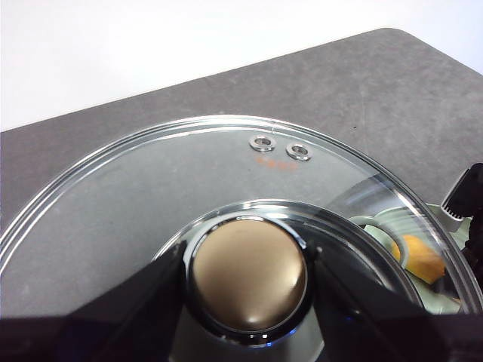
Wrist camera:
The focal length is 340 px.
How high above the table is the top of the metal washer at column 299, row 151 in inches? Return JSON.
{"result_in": 11.3}
